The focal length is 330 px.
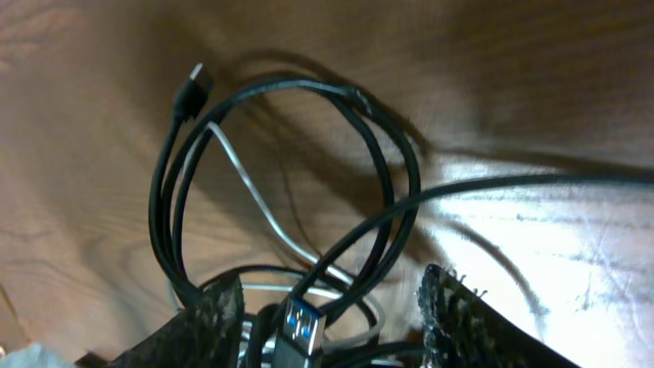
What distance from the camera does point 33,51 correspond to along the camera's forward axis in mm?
292

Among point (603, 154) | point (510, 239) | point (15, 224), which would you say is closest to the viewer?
point (603, 154)

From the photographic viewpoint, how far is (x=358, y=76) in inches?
5.54

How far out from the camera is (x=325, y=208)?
0.563 ft

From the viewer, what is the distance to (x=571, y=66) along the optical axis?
10.3 centimetres

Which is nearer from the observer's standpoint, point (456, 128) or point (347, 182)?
point (456, 128)

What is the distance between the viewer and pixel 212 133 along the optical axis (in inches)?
7.41

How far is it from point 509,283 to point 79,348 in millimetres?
646

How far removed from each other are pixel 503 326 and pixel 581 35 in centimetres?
9.2

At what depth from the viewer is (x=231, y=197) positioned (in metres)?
0.209

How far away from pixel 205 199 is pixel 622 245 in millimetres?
213

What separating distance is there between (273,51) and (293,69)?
14 millimetres

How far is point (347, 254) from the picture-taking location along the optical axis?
0.568 ft

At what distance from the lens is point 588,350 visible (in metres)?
0.125

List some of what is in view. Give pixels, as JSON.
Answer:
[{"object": "blue-tongued plug", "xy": [301, 327]}]

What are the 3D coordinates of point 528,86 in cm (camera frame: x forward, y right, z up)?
(11.0, 6.9, 3.2)

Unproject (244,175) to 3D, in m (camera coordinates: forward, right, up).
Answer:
(0.193, -0.046, 0.004)

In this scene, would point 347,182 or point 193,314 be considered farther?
point 347,182
